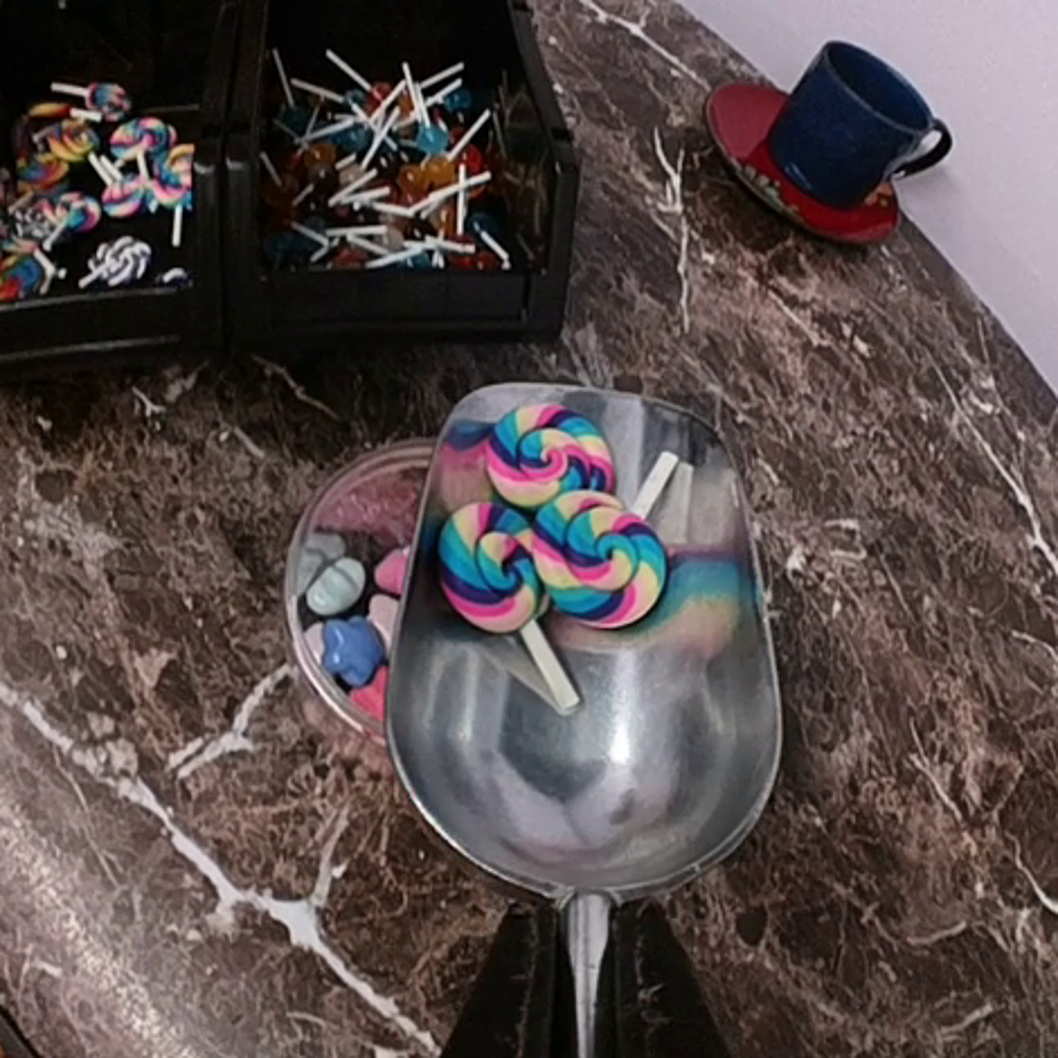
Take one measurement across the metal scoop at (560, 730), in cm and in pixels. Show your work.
True size ≈ 5.9 cm
Edges: (388, 709), (777, 758)
Apparent size = √((777 − 388)² + (758 − 709)²) = 392 px
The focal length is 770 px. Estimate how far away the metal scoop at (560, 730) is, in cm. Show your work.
Distance from the camera = focal length × true size ÷ apparent size = 770 × 5.9 ÷ 392 = 11.6 cm
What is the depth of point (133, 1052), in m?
0.192
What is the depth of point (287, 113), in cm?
29.2
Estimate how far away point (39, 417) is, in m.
0.258
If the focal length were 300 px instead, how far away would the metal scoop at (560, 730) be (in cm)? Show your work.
Distance from the camera = focal length × true size ÷ apparent size = 300 × 5.9 ÷ 392 = 4.5 cm
